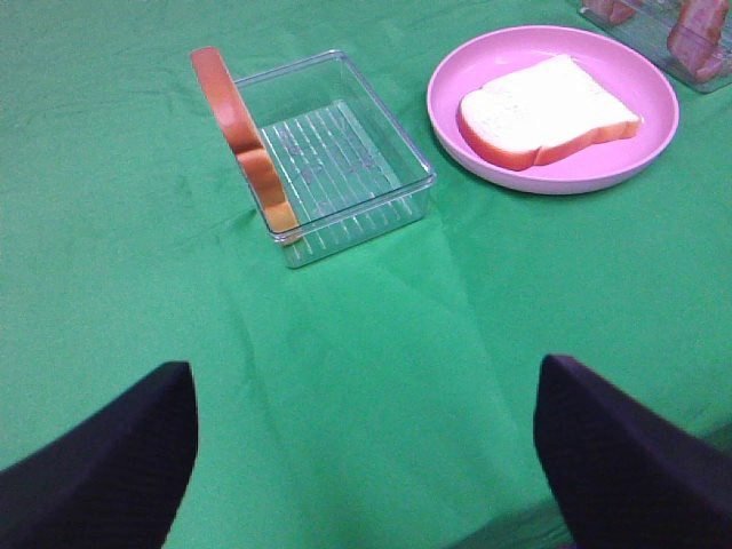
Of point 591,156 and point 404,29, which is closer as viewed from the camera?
point 591,156

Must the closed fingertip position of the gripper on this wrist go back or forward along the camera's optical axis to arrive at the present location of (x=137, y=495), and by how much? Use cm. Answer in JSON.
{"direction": "back", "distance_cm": 2.8}

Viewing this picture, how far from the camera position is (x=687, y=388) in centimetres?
36.2

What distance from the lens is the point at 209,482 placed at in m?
0.34

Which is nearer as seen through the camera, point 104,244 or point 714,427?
point 714,427

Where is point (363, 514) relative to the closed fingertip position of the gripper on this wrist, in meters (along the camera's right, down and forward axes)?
(0.000, 0.121, 0.207)

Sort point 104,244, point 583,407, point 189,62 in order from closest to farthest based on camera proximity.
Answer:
point 583,407 → point 104,244 → point 189,62

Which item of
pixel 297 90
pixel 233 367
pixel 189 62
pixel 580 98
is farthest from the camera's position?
pixel 189 62

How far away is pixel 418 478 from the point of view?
1.109ft

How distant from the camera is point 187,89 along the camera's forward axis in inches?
23.11

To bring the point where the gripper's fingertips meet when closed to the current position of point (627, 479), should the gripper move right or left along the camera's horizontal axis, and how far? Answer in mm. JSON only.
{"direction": "right", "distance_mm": 39}

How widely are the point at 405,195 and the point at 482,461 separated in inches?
7.44

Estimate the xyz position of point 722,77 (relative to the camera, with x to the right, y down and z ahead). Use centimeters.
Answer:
(32.9, -15.8, 52.3)

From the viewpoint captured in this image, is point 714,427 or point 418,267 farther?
point 418,267

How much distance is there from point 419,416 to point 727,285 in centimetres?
24.2

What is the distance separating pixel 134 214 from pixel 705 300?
0.45 meters

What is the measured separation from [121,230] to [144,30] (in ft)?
1.01

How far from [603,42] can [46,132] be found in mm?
545

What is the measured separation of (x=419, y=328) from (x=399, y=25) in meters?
0.39

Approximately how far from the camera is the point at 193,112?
56.3 cm

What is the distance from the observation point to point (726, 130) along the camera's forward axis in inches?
19.60

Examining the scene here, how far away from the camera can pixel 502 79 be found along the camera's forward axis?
0.53 m

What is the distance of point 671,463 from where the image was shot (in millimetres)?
77

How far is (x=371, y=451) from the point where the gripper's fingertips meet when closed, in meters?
0.25

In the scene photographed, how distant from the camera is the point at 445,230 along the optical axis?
1.478 ft

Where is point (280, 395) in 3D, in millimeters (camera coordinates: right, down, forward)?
(-55, 97, 376)

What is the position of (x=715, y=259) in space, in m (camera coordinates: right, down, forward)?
(0.258, 0.007, 0.419)
